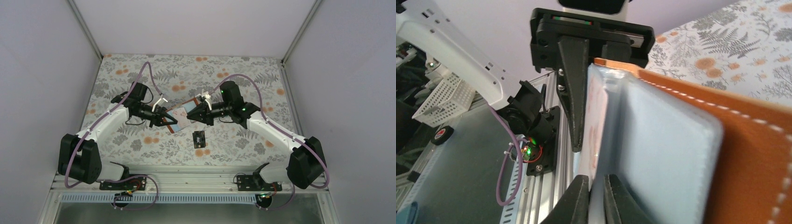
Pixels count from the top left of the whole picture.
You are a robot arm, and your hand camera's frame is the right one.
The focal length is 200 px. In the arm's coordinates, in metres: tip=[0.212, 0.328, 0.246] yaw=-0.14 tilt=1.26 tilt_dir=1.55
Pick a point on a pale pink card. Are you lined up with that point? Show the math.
Pale pink card: at (596, 117)
Spot straight below the gripper: (598, 185)
Error right in the image ≈ 0.006 m
Error up in the image ≈ 0.026 m
Image right, in the arm's axes = (cos(yaw), sin(yaw)) = (cos(-0.14), sin(-0.14)) = (0.990, -0.140)
Image up, in the arm's axes = (-sin(yaw), cos(yaw)) = (0.140, 0.990)
Move = error right * image right + error up * image up = 0.006 * (0.990, -0.140) + 0.026 * (0.140, 0.990) = (0.010, 0.025) m
Target = tip + move = (0.212, 0.328) + (0.010, 0.025) = (0.222, 0.353) m
Length of the move = sqrt(0.010^2 + 0.025^2) = 0.027 m
Lined up (within 0.02 m)? 0.027 >= 0.02, so no
